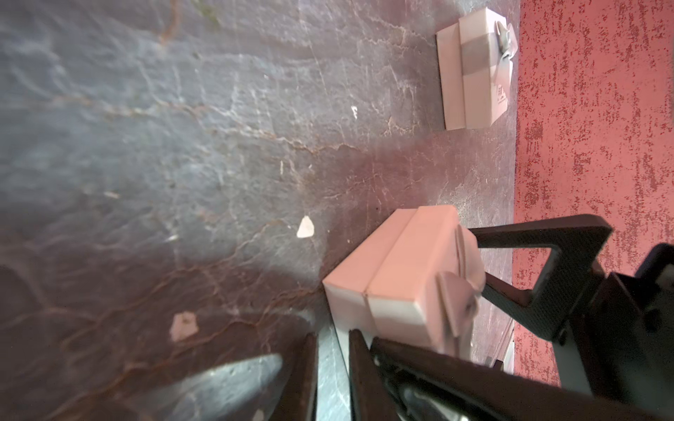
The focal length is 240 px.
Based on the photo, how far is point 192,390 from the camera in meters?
0.067

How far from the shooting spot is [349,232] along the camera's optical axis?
116 millimetres

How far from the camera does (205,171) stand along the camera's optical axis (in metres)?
0.068

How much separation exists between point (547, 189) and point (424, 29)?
0.544m

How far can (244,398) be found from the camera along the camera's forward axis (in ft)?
0.257

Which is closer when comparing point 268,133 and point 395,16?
point 268,133

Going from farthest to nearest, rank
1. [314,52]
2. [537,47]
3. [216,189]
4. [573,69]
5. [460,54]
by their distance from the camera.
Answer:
[537,47] → [573,69] → [460,54] → [314,52] → [216,189]

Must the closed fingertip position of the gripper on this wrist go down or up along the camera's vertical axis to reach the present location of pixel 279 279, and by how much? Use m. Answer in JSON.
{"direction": "up", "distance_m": 0.026}

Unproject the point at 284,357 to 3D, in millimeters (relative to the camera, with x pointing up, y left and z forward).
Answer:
(-52, 19, 90)

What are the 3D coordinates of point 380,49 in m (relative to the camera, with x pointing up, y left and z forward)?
(0.082, -0.026, 0.131)

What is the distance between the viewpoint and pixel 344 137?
4.37 inches

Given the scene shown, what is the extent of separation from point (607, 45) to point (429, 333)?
2.338 ft

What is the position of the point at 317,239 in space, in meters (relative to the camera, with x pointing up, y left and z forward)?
(-0.012, 0.007, 0.100)

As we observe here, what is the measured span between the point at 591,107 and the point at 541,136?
8.6 centimetres

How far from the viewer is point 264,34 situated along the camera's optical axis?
80 mm

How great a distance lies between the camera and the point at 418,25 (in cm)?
16.5

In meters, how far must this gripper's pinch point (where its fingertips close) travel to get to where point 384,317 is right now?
0.025

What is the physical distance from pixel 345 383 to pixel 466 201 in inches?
8.64

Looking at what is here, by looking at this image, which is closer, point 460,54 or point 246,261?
point 246,261

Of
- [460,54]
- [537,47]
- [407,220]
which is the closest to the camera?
[407,220]

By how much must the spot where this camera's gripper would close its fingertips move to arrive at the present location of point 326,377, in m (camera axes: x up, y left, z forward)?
(-0.020, 0.004, 0.011)

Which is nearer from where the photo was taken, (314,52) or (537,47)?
(314,52)

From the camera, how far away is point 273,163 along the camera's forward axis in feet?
0.276

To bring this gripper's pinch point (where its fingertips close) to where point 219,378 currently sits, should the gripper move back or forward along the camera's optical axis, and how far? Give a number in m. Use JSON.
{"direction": "back", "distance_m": 0.023}

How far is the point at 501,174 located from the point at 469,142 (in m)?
0.203

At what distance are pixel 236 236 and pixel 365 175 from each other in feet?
0.239

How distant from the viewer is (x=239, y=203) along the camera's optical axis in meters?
0.075
